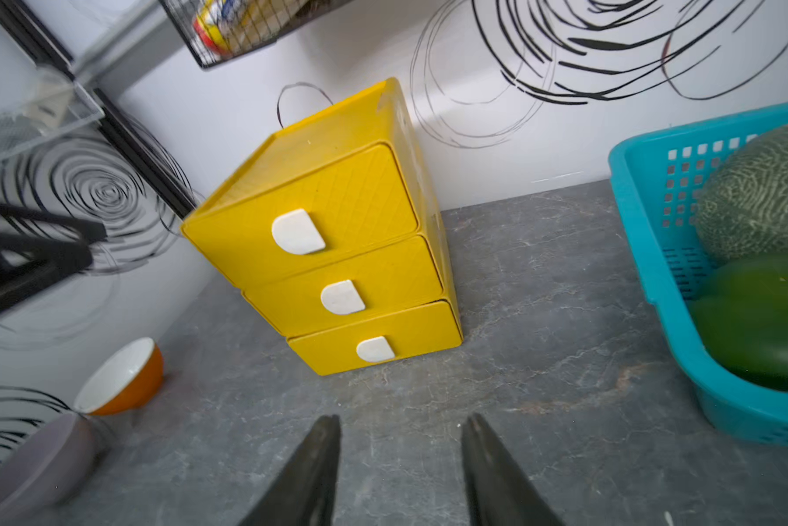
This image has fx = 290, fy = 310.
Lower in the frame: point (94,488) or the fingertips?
In the frame, point (94,488) appears lower than the fingertips.
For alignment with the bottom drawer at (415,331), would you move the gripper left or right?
right
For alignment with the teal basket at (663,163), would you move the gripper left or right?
right
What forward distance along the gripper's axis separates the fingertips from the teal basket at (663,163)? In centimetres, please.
23.9 cm or so.
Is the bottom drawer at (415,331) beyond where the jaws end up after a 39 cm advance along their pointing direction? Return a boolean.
False
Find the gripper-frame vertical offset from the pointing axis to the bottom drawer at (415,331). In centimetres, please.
It's 10.8 cm down.
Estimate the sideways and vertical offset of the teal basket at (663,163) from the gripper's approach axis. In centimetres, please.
The gripper should go 25.9 cm right and 4.0 cm up.
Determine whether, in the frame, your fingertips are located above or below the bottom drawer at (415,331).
In the frame, the fingertips are below the bottom drawer at (415,331).
